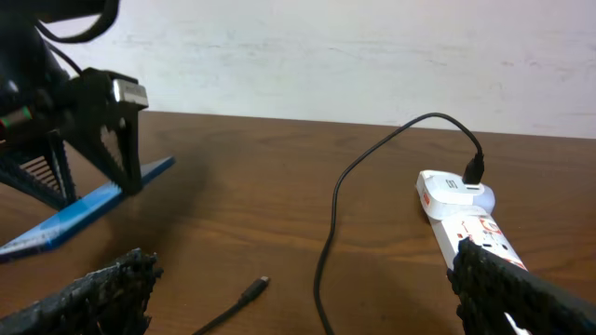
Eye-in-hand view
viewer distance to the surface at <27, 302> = 26.9 cm
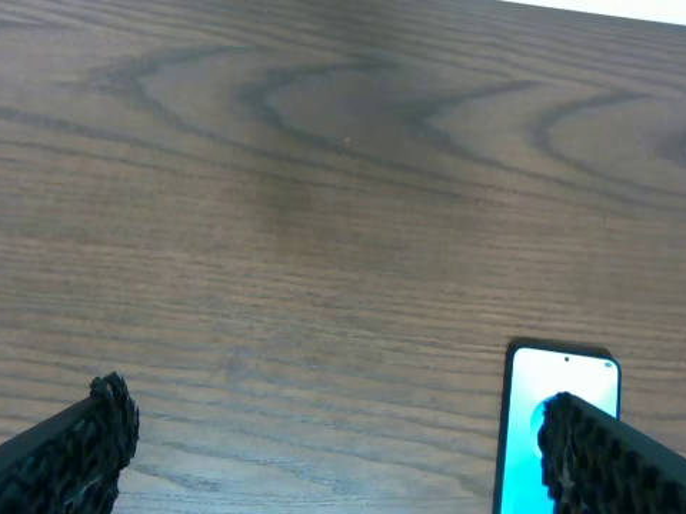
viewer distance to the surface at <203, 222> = 29.5 cm
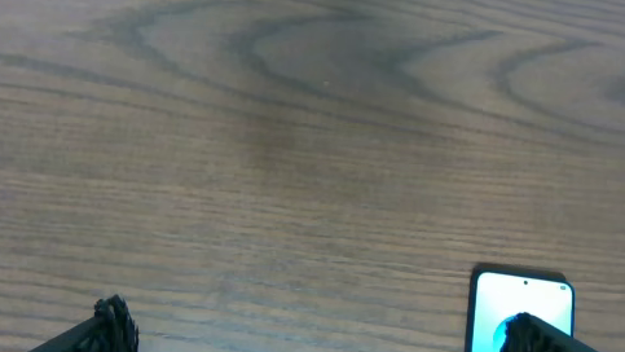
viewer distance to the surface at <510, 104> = 33.0 cm
